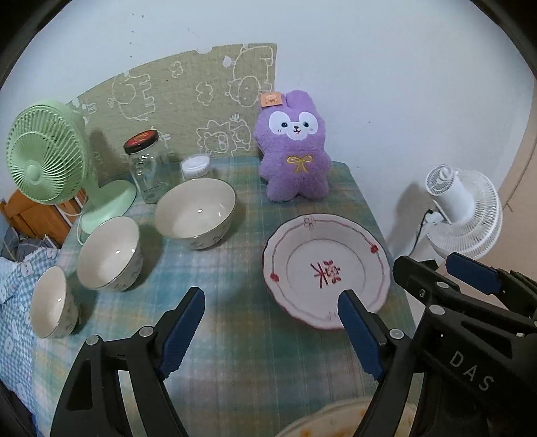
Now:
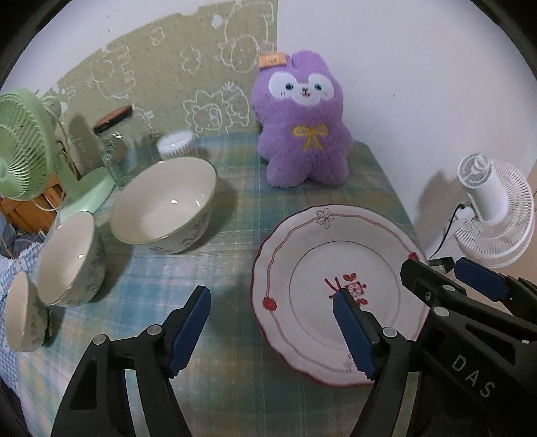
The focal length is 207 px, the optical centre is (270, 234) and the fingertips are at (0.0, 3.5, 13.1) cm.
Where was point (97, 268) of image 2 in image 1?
[140, 259]
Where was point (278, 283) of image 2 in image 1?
[279, 267]
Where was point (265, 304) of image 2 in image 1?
[272, 277]
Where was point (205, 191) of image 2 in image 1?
[227, 204]
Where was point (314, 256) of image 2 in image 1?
[303, 249]
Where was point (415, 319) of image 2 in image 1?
[375, 290]
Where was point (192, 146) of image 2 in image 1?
[209, 168]
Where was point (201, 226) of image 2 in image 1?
[225, 228]
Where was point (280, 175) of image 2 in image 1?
[277, 192]
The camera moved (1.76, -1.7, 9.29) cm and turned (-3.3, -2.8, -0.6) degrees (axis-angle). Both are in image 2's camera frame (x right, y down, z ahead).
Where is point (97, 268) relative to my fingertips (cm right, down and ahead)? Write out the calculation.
In image 1: (140, 259)
Lens distortion: too large to triangulate
Depth by eye ≈ 16.1 cm
Right of the camera ≈ -18.5 cm
Down from the camera ≈ 3.6 cm
From the fingertips = (right, down, depth) − fingertips = (-18.5, 3.6, 16.1) − (0.0, 3.5, 13.1) = (-18.5, 0.1, 3.0) cm
Between the fingers? no
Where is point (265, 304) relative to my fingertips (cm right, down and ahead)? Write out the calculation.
In image 1: (272, 277)
Lens distortion: small
Without the rotation = (272, 277) rotated by (3.3, 2.8, 0.6) degrees = (282, 265)
Disparity in y = 265 − 304 = -39 px
Pixels from centre = 265 − 234 = 31 px
Depth = (focal length × move down − pixels from centre × move ahead) ÷ disparity = (207 × (-1.7) − 31 × 9.29) ÷ (-39) = (-351.9 − 287.99) ÷ (-39) = -639.89 ÷ (-39) = 16.4 cm
Right of the camera ≈ -0.4 cm
Down from the camera ≈ 5.8 cm
From the fingertips = (right, down, depth) − fingertips = (-0.4, 5.8, 16.4) − (0.0, 3.5, 13.1) = (-0.4, 2.3, 3.3) cm
Between the fingers? no
